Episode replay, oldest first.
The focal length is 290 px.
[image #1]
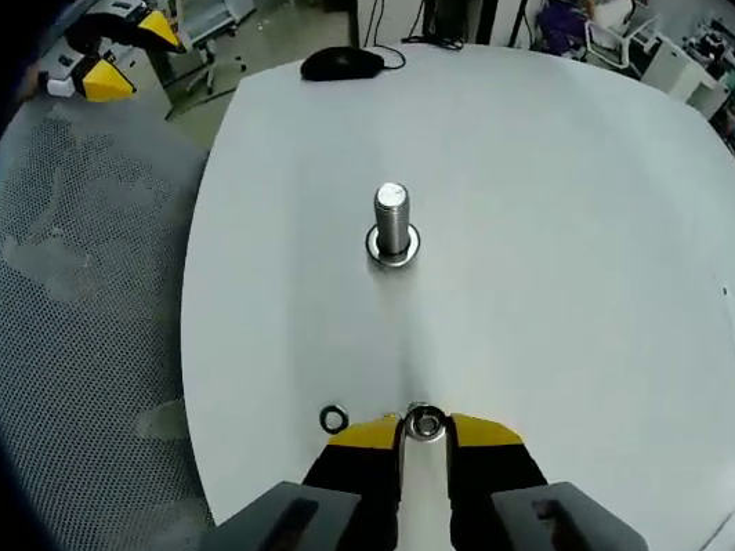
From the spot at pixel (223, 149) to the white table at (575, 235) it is 36.9 centimeters.
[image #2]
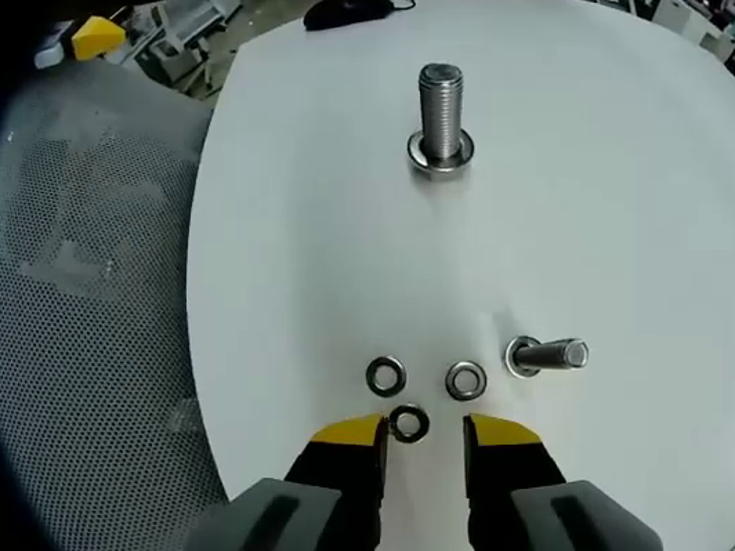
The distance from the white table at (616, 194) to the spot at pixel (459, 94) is 12.3 centimeters.
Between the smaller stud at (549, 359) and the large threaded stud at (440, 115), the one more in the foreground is the smaller stud.
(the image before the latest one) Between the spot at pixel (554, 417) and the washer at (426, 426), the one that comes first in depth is the washer at (426, 426).
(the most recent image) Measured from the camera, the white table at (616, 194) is 13.0 centimeters away.
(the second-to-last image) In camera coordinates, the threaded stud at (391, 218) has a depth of 15.5 centimeters.
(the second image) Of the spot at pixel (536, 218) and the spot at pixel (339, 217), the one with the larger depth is the spot at pixel (339, 217).
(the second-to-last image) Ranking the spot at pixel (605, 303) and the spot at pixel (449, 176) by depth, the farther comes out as the spot at pixel (449, 176).
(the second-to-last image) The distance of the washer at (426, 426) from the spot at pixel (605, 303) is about 17.5 centimeters.
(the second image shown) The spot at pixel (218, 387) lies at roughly 15.3 centimeters from the camera.
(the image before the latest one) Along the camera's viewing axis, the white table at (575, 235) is 19.7 centimeters out.
